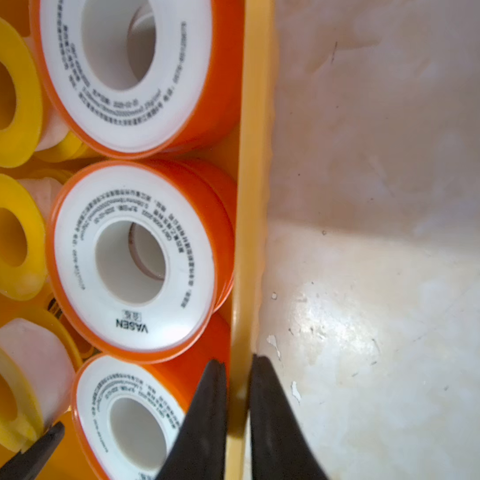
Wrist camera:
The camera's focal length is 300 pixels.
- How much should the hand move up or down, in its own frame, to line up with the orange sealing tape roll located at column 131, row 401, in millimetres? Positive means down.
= 42
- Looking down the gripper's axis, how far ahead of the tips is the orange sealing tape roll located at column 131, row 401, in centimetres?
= 1.9
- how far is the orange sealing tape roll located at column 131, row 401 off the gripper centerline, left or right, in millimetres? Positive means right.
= -48
